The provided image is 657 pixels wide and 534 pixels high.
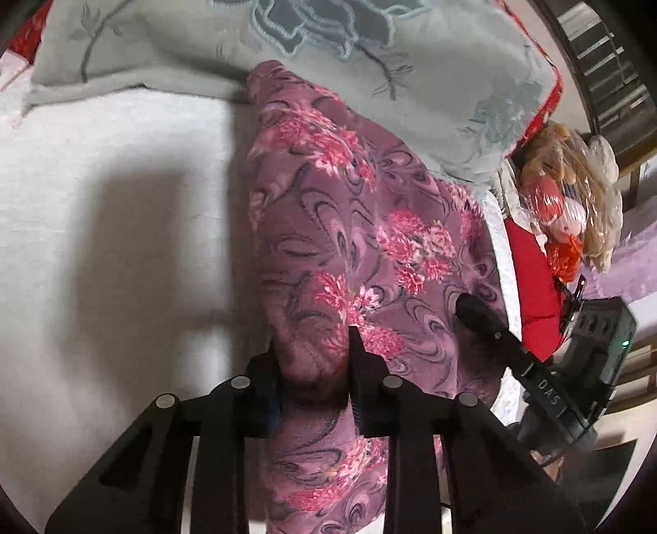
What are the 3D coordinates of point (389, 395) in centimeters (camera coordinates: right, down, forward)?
(2.2, 4.0, 7.1)

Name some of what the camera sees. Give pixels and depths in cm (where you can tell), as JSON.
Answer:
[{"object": "plastic-wrapped toy", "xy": [566, 198]}, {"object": "grey-green floral pillow", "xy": [370, 74], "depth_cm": 17.8}, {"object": "white quilted bed", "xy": [102, 230]}, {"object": "red cloth", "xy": [530, 279], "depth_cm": 43.7}]

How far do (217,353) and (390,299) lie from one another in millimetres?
101

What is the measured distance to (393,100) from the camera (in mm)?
203

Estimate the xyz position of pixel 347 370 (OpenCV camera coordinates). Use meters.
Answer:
(0.011, 0.040, 0.094)

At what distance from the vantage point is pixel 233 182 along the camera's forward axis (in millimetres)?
162

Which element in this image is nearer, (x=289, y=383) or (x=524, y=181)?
(x=289, y=383)

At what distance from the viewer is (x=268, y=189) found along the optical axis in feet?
0.386

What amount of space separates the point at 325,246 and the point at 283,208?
0.085 ft

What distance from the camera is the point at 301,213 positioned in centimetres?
11.1

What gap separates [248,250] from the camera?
0.150m

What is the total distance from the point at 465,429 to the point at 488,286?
15.1 cm

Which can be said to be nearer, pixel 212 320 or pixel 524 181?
pixel 212 320

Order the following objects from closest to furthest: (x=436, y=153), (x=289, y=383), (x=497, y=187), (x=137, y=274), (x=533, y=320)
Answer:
(x=289, y=383), (x=137, y=274), (x=436, y=153), (x=533, y=320), (x=497, y=187)

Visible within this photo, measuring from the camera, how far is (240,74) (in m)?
0.164

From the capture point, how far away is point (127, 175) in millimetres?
126

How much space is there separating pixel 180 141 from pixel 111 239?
0.299 feet

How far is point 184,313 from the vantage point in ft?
0.394
